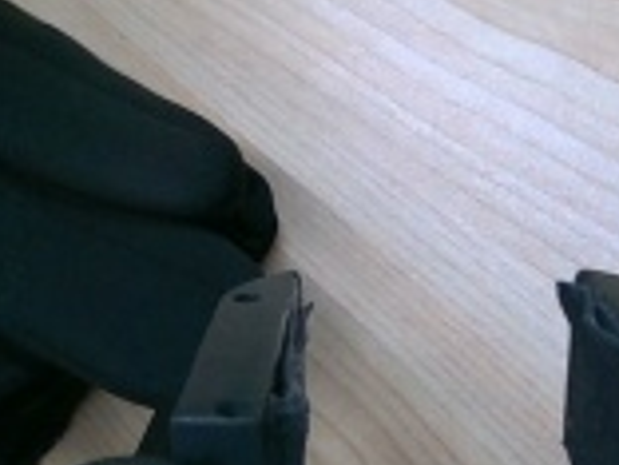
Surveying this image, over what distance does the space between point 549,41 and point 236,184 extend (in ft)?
0.24

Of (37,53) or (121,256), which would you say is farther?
(37,53)

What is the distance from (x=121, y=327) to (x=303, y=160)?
57mm

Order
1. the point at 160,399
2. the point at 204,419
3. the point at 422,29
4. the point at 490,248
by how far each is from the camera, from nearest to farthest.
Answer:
the point at 204,419, the point at 160,399, the point at 490,248, the point at 422,29

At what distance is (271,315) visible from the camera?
0.09 metres

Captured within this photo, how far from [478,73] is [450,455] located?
8.0 centimetres

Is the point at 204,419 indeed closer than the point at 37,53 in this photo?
Yes

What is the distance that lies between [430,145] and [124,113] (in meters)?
0.06

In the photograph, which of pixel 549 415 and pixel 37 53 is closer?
pixel 549 415

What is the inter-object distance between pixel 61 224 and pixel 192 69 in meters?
0.06

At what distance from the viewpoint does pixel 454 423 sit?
5.76 inches

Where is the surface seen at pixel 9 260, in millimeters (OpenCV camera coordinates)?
(-50, 5, 146)

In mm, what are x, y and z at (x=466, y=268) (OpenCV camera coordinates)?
(29, 7, 160)

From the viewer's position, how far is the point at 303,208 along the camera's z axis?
0.17 meters

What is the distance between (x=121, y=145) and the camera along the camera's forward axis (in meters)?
0.15

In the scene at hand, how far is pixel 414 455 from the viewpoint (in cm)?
14.5

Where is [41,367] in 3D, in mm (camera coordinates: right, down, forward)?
(-44, 22, 142)

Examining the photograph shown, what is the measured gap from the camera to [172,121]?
0.16 metres

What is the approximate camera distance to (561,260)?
15.6 centimetres

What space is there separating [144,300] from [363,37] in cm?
8.2

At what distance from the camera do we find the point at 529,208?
16.3 cm

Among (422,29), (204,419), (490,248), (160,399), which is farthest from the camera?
(422,29)

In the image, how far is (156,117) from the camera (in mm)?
158
